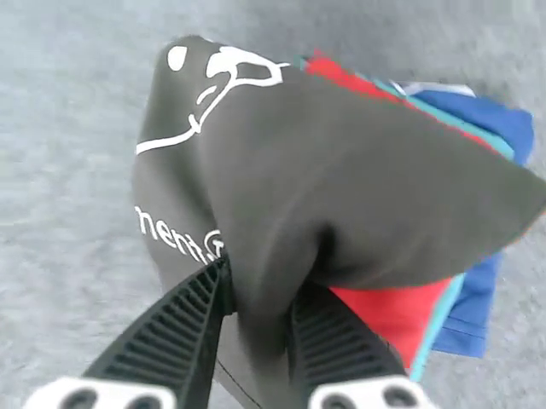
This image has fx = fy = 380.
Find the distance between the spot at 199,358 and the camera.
Approximately 3.5 inches.
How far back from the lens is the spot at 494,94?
It's about 10.6 inches away.
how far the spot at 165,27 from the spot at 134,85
I get 1.9 inches.
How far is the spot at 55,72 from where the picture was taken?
About 11.5 inches.
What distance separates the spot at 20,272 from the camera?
Roughly 11.6 inches from the viewpoint.
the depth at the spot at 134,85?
The spot at 134,85 sits about 11.3 inches away.
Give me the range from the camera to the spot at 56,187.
Maybe 11.5 inches.
